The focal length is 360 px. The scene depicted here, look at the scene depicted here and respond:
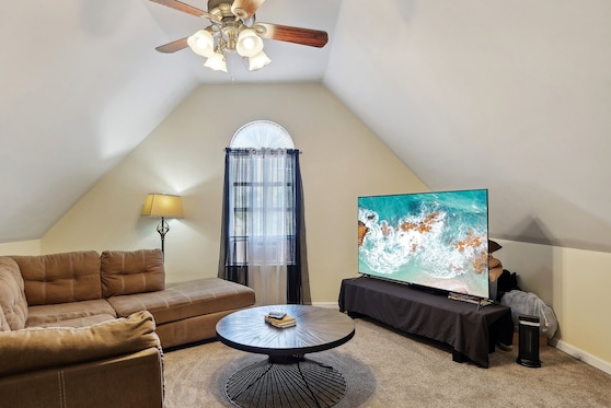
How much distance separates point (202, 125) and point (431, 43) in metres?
3.05

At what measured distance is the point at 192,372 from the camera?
278cm

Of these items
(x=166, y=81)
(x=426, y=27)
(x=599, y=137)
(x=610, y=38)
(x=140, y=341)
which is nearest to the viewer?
(x=140, y=341)

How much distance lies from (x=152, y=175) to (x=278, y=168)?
1607 millimetres

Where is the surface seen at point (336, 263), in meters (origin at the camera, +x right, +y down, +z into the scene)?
(0.41, 0.79, 4.74)

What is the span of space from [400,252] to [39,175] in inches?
140

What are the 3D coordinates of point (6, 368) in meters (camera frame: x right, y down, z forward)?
(-0.95, 0.52, 1.11)

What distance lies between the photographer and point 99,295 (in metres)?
3.33

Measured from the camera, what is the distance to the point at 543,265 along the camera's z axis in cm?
336

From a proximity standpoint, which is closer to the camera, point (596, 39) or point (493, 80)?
point (596, 39)

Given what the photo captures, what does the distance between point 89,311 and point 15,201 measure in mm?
1247

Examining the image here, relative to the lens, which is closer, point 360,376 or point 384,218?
point 360,376

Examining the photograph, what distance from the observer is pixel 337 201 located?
476cm

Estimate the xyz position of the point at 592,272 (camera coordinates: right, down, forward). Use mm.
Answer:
(2316, 558, 2898)

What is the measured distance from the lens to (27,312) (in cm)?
275

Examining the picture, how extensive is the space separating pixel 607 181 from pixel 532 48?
101cm

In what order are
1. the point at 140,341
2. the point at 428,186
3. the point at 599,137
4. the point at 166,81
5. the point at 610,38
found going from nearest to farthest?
the point at 140,341 → the point at 610,38 → the point at 599,137 → the point at 166,81 → the point at 428,186

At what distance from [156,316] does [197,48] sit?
2.26m

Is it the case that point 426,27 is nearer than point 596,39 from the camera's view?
No

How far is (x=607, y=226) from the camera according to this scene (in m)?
2.61

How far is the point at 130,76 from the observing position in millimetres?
3251

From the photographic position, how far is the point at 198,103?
4.65 m

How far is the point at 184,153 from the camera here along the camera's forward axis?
4.59m
